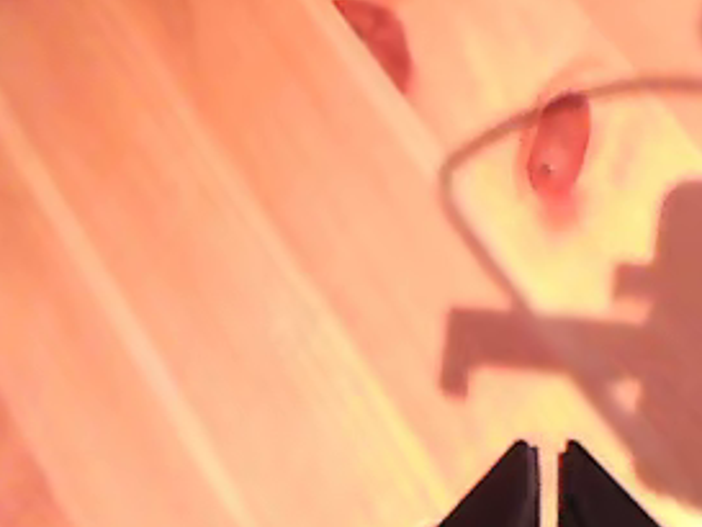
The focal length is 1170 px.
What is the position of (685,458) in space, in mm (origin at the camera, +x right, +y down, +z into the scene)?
(72, 42, 246)

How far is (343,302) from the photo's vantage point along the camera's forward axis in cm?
29.2

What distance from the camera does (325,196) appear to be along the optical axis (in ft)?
0.975

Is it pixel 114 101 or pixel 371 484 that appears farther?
pixel 114 101

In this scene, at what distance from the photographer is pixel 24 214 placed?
34.6 centimetres

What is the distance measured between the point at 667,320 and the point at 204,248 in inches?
4.95

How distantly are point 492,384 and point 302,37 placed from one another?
4.07 inches

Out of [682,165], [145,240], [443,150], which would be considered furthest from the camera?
[145,240]

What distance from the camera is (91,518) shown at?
326 millimetres

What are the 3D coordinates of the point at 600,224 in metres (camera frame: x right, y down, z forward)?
(0.056, -0.009, 0.260)

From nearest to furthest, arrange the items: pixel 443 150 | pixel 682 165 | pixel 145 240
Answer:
1. pixel 682 165
2. pixel 443 150
3. pixel 145 240

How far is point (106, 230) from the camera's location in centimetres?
33.1

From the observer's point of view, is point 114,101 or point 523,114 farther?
point 114,101

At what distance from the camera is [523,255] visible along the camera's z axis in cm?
26.9

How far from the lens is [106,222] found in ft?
1.087

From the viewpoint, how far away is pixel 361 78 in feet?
0.966

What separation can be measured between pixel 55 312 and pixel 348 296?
3.60 inches

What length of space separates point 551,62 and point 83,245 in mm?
142

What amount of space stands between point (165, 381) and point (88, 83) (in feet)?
0.285

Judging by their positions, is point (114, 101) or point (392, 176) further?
point (114, 101)

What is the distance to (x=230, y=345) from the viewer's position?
30.8 cm

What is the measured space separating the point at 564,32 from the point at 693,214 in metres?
0.054

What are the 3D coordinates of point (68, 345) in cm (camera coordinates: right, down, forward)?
(-7.6, 2.2, 33.5)
